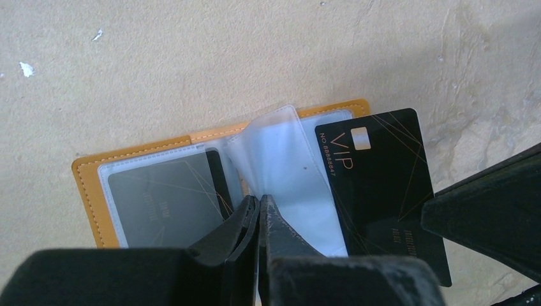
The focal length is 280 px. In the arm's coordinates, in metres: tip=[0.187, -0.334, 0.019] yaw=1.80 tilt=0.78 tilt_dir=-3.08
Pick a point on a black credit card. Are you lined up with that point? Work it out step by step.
Black credit card: at (370, 145)
Going straight down, the gripper lands at: (258, 198)
Offset right in the image ≈ 0.048 m
Offset up in the image ≈ 0.032 m
Image right, in the arm's axes = (cos(yaw), sin(yaw)) = (cos(1.80), sin(1.80)) = (-0.227, 0.974)
Image up, in the arm's axes = (-sin(yaw), cos(yaw)) = (-0.974, -0.227)
Move = offset right × image right + offset up × image up = 0.048 × (-0.227, 0.974) + 0.032 × (-0.974, -0.227) = (-0.042, 0.039) m
Target = tip + move = (0.187, -0.334) + (-0.042, 0.039) = (0.145, -0.295) m
Length of the move = √((-0.042)² + 0.039²) = 0.057 m
Lined up (within 0.02 m)? 0.057 ≥ 0.02, so no
